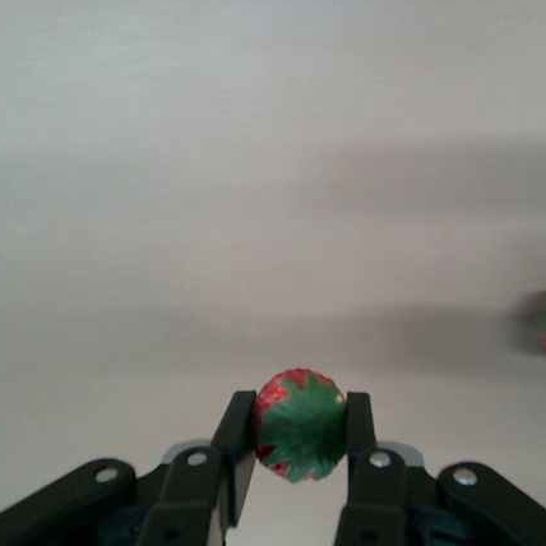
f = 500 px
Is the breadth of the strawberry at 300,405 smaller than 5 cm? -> Yes
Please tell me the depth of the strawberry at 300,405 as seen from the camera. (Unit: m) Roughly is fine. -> 0.14 m
